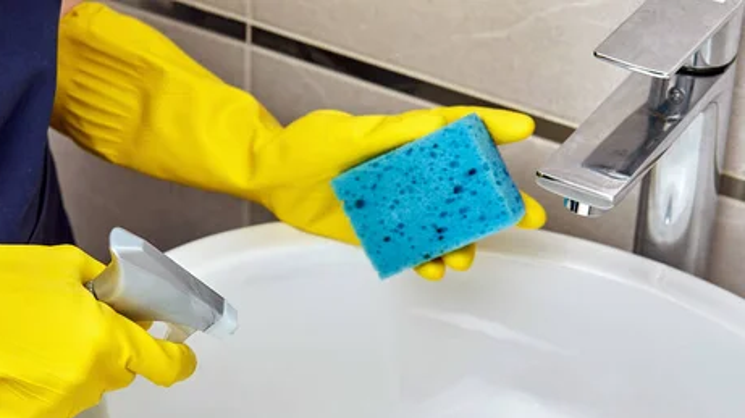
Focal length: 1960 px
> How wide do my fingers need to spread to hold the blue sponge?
2.9 in
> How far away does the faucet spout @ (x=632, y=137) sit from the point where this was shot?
45.7 in
